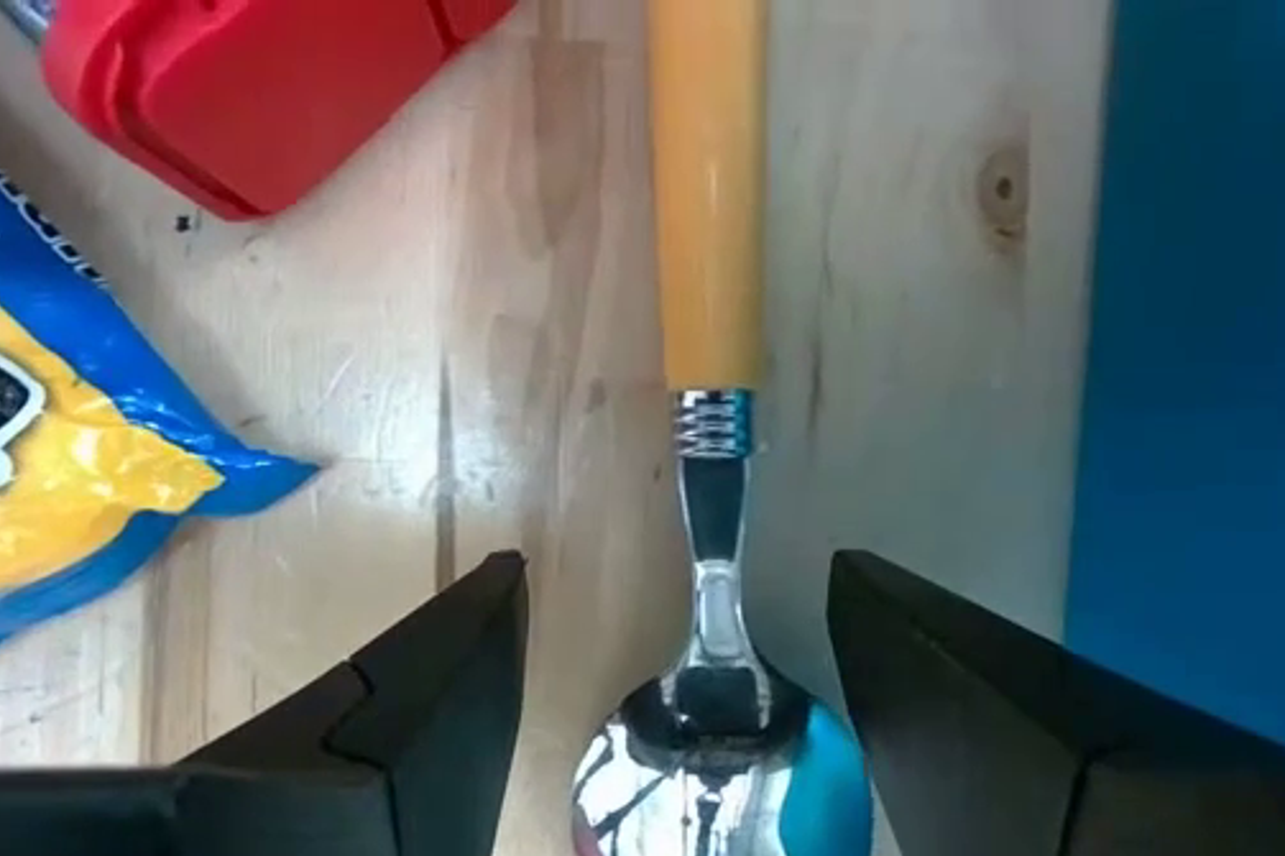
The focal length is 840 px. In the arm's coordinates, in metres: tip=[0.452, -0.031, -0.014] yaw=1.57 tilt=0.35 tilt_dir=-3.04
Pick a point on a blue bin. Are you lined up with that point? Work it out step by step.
Blue bin: pixel (1263, 387)
Going straight down, the gripper lands at: (698, 598)
Offset right in the picture ≈ 0.077 m
Offset up in the picture ≈ 0.028 m
Picture right, in the arm's axes = (cos(yaw), sin(yaw)) = (cos(1.57), sin(1.57)) = (0.001, 1.000)
Picture up, in the arm's axes = (-sin(yaw), cos(yaw)) = (-1.000, 0.001)
Move = offset right × picture right + offset up × picture up = 0.077 × (0.001, 1.000) + 0.028 × (-1.000, 0.001) = (-0.028, 0.077) m
Target = tip + move = (0.452, -0.031) + (-0.028, 0.077) = (0.424, 0.046) m
Length of the move = √((-0.028)² + 0.077²) = 0.082 m
Lined up (within 0.02 m)? 0.082 ≥ 0.02, so no
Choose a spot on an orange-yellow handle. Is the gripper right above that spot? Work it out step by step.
Orange-yellow handle: pixel (711, 203)
Going straight down, the gripper lands at: (698, 598)
Offset right in the picture ≈ 0.000 m
Offset up in the picture ≈ 0.048 m
Picture right, in the arm's axes = (cos(yaw), sin(yaw)) = (cos(1.57), sin(1.57)) = (0.001, 1.000)
Picture up, in the arm's axes = (-sin(yaw), cos(yaw)) = (-1.000, 0.001)
Move = offset right × picture right + offset up × picture up = 0.000 × (0.001, 1.000) + 0.048 × (-1.000, 0.001) = (-0.048, 0.000) m
Target = tip + move = (0.452, -0.031) + (-0.048, 0.000) = (0.404, -0.031) m
Length of the move = √((-0.048)² + 0.000²) = 0.048 m
Lined up (within 0.02 m)? 0.048 ≥ 0.02, so no
